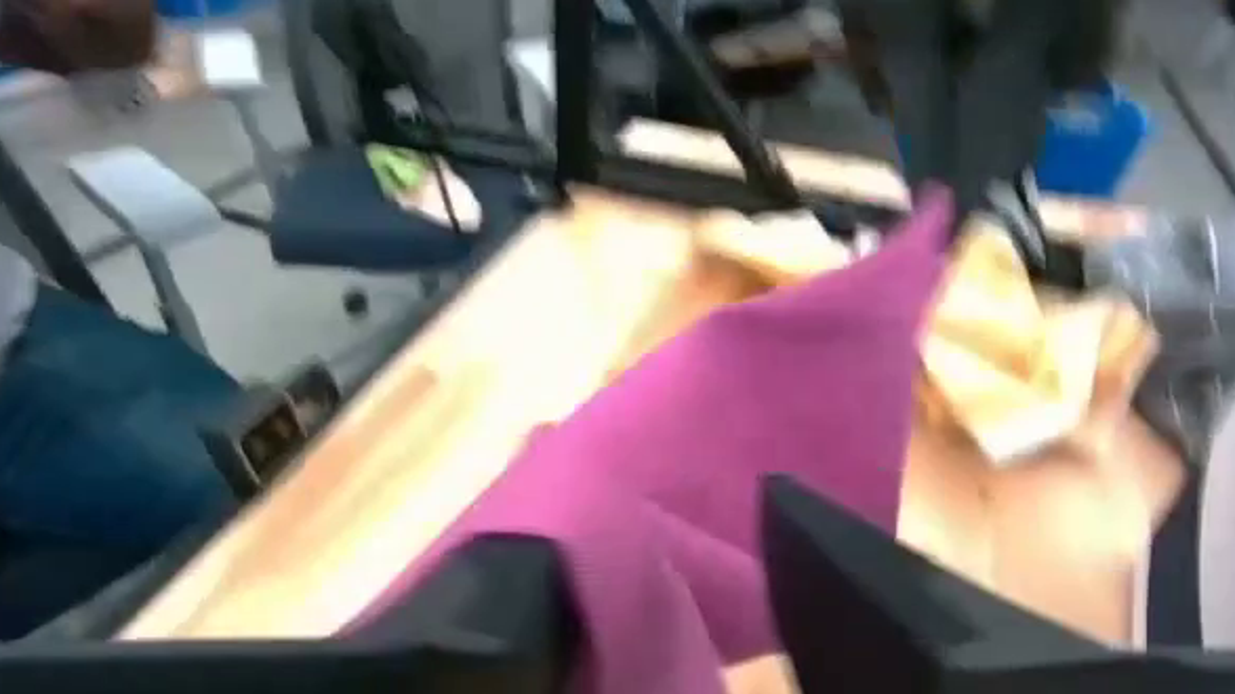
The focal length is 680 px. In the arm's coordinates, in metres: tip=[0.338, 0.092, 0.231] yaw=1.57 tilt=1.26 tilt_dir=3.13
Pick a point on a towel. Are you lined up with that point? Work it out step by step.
Towel: at (735, 421)
Where the gripper would land if it went straight down: (670, 543)
Gap right in the image: about 0.016 m
Gap up in the image: about 0.032 m
Image right, in the arm's axes = (cos(yaw), sin(yaw)) = (cos(1.57), sin(1.57)) = (0.001, 1.000)
Image up, in the arm's axes = (-sin(yaw), cos(yaw)) = (-1.000, 0.001)
Move = gap right * image right + gap up * image up = 0.016 * (0.001, 1.000) + 0.032 * (-1.000, 0.001) = (-0.032, 0.016) m
Goal = tip + move = (0.338, 0.092) + (-0.032, 0.016) = (0.306, 0.108) m
Distance to move = sqrt((-0.032)^2 + 0.016^2) = 0.036 m
Lined up (within 0.02 m)? 0.036 >= 0.02, so no
